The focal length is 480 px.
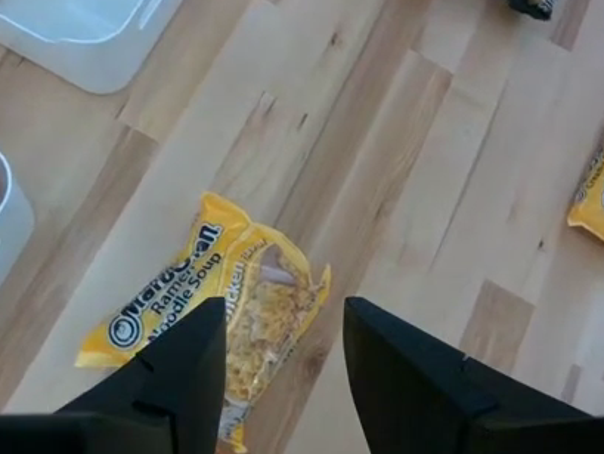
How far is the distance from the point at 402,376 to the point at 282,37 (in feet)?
1.165

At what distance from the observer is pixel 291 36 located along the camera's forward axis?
0.388m

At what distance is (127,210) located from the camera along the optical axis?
0.324m

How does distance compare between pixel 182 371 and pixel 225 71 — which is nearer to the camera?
pixel 182 371

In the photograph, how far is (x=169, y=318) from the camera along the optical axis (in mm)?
286

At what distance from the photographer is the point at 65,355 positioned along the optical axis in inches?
11.54

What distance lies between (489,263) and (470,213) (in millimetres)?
42

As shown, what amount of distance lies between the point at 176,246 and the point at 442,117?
0.240 m

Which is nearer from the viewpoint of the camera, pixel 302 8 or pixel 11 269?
pixel 11 269

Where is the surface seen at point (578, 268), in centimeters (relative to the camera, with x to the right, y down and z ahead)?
(22.0, 3.4, 41.3)

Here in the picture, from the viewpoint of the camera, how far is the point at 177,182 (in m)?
0.338

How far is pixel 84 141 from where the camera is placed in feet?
1.068

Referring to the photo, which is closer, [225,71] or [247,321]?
[247,321]

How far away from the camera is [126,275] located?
0.314 meters

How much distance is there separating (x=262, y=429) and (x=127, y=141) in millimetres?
222

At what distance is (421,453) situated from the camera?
7.3 cm

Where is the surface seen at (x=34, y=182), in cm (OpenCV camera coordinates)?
(-18.5, -3.1, 31.0)

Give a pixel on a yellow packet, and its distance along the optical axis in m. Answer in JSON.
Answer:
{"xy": [259, 295], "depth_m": 0.306}
